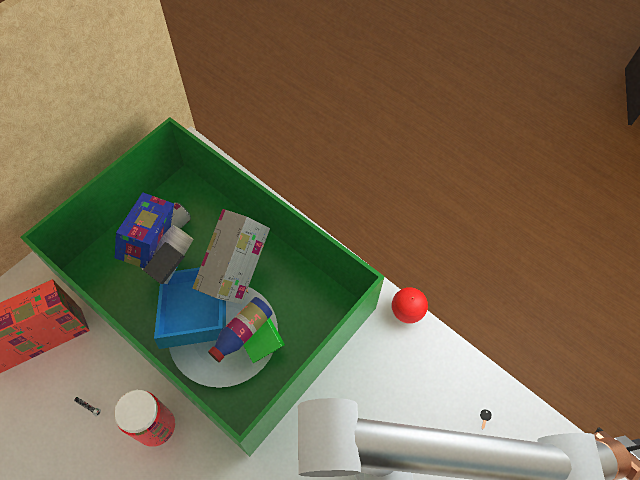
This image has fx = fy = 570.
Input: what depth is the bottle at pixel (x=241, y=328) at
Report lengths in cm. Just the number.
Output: 108.5
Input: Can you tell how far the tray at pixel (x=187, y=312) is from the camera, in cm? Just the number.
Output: 119.1
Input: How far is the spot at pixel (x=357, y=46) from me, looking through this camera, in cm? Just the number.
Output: 248.5
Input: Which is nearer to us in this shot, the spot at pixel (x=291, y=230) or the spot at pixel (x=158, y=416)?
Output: spot at pixel (x=158, y=416)
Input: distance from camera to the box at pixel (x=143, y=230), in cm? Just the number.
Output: 111.9
